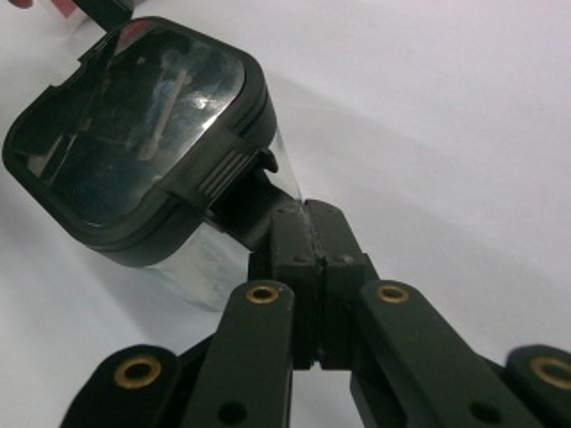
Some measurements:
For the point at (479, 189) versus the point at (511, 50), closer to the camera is the point at (479, 189).
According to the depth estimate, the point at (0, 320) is 202 millimeters from the camera.
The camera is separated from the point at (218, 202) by 97 millimeters.
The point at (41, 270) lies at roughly 211 millimeters from the camera.
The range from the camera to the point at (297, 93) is 228 millimeters.
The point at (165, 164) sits 107 millimeters from the camera.
